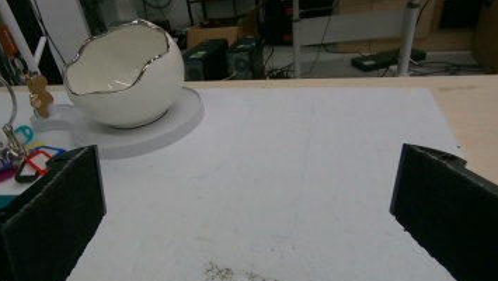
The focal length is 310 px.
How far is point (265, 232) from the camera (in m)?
0.212
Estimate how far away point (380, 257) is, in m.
0.182
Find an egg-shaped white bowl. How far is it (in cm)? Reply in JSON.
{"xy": [124, 70], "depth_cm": 39.2}
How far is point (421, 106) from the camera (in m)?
0.318
